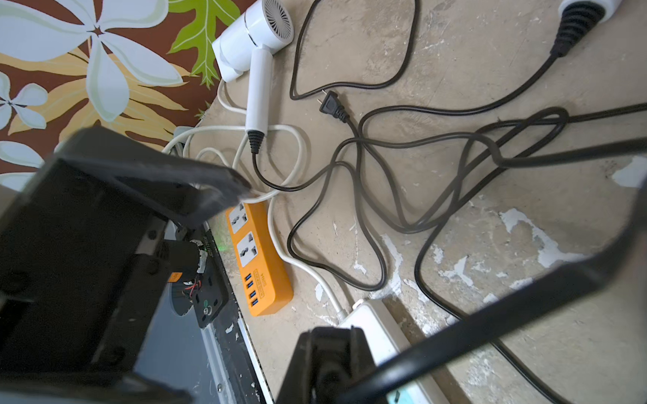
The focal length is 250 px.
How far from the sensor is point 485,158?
21.9 centimetres

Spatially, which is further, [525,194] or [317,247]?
[317,247]

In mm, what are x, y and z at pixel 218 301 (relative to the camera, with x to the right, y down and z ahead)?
(-159, 141, 382)

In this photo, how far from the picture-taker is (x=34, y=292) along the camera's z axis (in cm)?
9.9

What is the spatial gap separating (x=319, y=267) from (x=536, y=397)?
0.20 meters

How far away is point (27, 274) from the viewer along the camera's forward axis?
9.8 centimetres

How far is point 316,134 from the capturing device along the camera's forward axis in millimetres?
342

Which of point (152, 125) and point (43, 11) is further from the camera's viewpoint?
point (152, 125)

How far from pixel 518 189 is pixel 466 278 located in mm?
79

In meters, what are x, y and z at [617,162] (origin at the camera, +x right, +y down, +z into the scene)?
(0.203, -0.025, 0.173)

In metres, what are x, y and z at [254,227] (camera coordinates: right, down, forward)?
(-0.091, 0.032, 0.335)

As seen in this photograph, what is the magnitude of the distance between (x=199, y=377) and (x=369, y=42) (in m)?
0.51

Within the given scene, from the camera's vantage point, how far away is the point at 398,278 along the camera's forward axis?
243 millimetres

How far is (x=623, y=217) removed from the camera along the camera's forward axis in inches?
6.53

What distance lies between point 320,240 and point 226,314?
0.19 m

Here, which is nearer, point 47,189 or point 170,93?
point 47,189

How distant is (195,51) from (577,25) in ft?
1.91

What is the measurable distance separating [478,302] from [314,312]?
0.548ft

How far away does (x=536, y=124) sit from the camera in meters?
0.20

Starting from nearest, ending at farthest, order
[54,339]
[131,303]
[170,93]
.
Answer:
[54,339] < [131,303] < [170,93]

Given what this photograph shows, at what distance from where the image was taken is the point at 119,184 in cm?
12.2

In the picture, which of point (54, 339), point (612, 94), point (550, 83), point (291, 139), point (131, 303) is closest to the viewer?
point (54, 339)

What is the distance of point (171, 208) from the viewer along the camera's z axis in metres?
0.14
